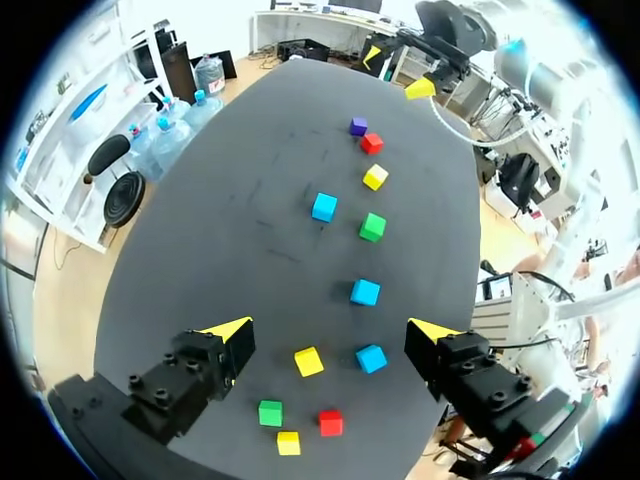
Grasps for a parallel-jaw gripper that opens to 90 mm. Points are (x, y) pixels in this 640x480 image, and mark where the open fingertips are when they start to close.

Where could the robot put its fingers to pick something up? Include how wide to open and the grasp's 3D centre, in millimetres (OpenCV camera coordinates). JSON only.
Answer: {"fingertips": [[351, 365], [383, 348]], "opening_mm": 55, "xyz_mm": [56, 165, 272]}

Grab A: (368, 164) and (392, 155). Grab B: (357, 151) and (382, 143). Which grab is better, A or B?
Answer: B

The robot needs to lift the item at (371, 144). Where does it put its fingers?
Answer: [[350, 141], [388, 149]]

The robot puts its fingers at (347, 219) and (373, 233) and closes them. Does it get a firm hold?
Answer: No

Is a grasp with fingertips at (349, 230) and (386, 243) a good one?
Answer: Yes

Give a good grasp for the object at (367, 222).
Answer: [[355, 223], [384, 236]]

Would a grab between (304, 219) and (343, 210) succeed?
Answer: Yes

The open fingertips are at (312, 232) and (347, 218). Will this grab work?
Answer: No

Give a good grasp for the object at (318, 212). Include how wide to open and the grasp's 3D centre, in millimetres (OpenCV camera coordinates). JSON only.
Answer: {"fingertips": [[308, 205], [338, 215]], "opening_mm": 52, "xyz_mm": [-10, -54, 336]}

